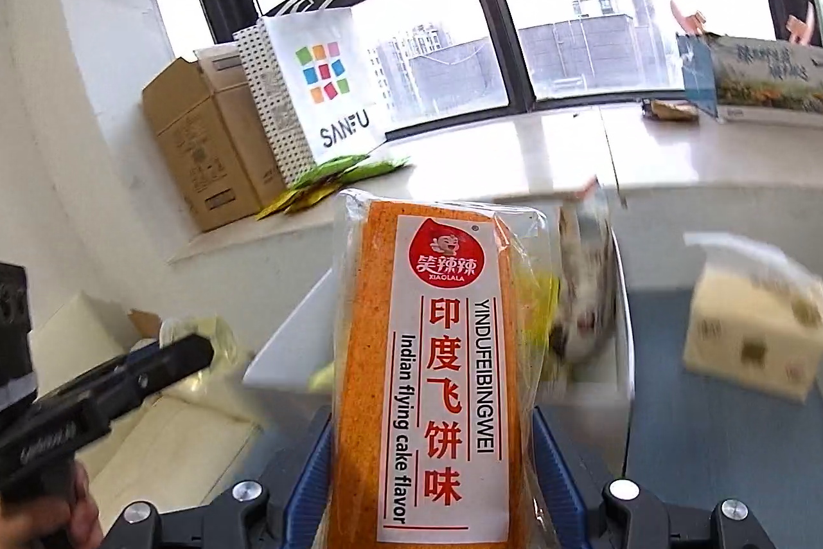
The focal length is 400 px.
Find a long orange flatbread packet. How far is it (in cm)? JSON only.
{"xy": [426, 466], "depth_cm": 10.3}
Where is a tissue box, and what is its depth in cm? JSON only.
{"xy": [755, 332], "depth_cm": 23.8}
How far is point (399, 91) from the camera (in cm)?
93.9
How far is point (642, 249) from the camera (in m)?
0.395
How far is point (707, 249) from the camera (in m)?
0.282
